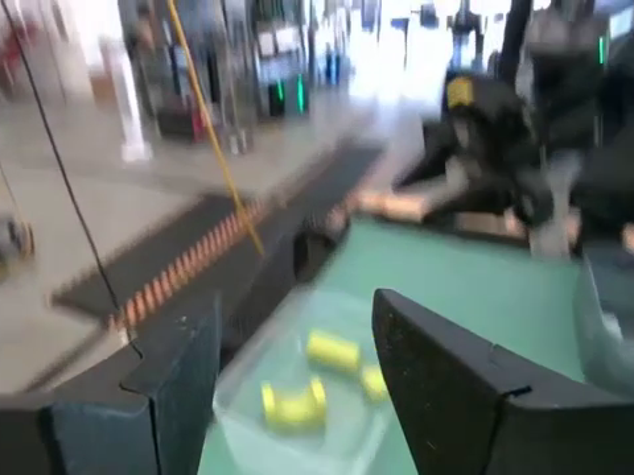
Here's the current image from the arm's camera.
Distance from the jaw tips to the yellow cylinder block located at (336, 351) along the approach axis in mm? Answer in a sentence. The forward distance from the fingertips along the approach axis to the yellow cylinder block located at (336, 351) is 303 mm.
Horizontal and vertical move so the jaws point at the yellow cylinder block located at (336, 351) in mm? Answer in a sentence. The planar move that aligns the end effector with the yellow cylinder block located at (336, 351) is 74 mm to the right and 218 mm down.
